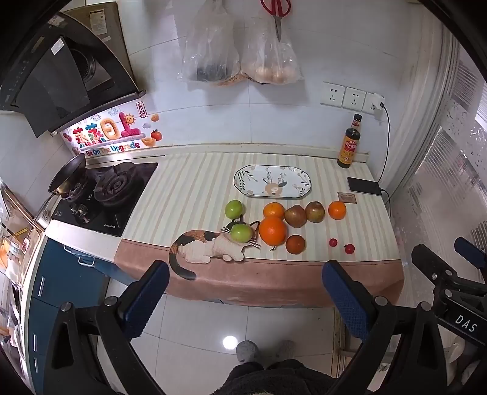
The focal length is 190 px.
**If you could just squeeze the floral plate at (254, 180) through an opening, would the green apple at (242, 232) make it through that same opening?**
Yes.

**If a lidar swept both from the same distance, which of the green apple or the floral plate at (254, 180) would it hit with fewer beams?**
The green apple.

